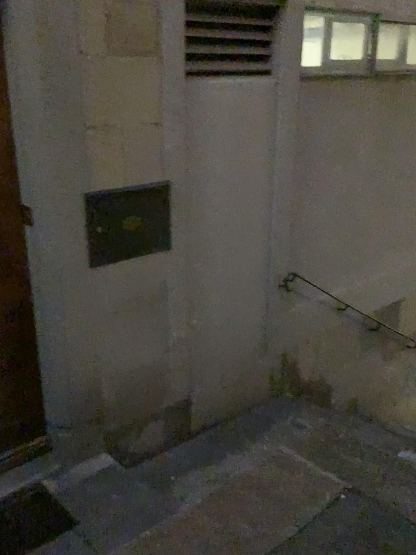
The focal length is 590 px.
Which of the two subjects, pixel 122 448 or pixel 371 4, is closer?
pixel 122 448

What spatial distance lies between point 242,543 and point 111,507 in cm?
106

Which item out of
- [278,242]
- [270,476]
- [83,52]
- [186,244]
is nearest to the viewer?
[270,476]

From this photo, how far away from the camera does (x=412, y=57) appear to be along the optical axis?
406cm

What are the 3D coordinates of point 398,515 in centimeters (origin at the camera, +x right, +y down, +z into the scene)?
(63, 78, 196)

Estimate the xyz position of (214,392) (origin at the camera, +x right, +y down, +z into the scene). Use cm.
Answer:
(4, 70, 359)

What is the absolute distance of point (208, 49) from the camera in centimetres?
296

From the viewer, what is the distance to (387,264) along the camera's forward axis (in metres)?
4.62

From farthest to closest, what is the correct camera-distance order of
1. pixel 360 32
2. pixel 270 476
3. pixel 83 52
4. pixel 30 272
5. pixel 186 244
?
1. pixel 360 32
2. pixel 186 244
3. pixel 30 272
4. pixel 83 52
5. pixel 270 476

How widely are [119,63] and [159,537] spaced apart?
1.89 meters

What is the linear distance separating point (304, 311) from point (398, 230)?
1.21 m

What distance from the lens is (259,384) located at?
387 cm

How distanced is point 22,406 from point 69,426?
0.81ft

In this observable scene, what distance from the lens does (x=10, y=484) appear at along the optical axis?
2.78 metres

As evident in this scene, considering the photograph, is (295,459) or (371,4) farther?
(371,4)

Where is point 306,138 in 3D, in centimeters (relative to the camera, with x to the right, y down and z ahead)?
(59, -83, 358)

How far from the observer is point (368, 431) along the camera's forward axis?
3.33 m

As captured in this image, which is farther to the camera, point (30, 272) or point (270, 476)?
point (30, 272)

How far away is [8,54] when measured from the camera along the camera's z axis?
233 cm

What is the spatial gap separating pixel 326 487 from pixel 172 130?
1742 millimetres

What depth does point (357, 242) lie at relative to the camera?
168 inches

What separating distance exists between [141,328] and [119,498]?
826 mm

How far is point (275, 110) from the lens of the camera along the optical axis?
3306 millimetres
